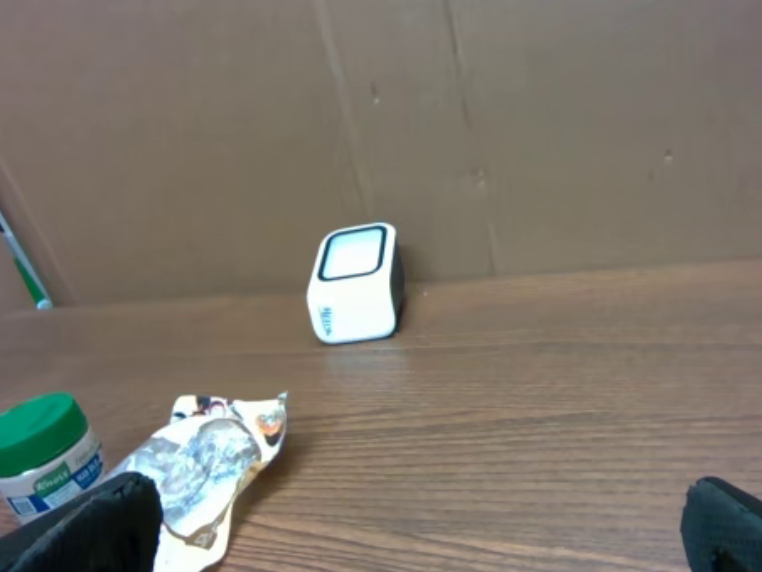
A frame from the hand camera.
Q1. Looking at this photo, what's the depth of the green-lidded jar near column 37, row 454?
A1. It's about 368 mm away.

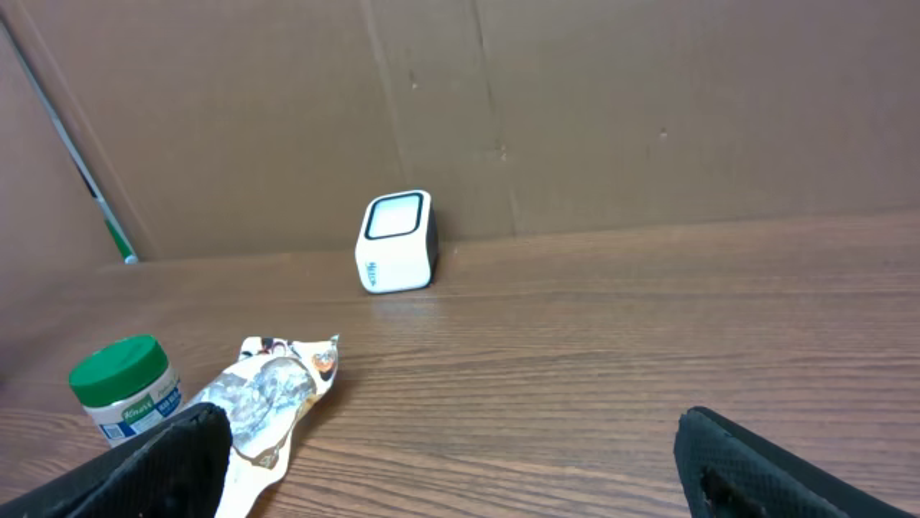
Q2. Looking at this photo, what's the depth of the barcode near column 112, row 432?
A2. It's about 377 mm away.

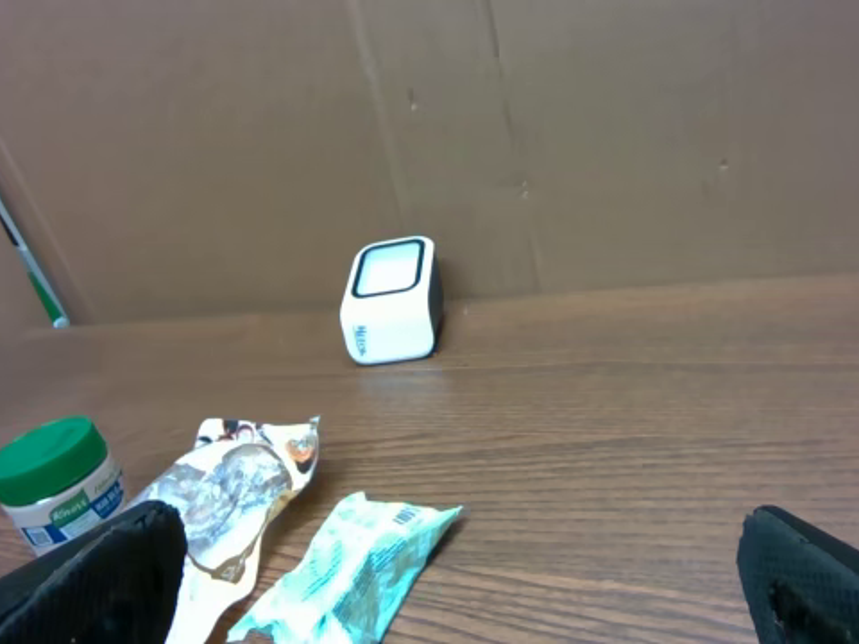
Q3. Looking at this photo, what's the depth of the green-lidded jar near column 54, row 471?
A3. It's about 367 mm away.

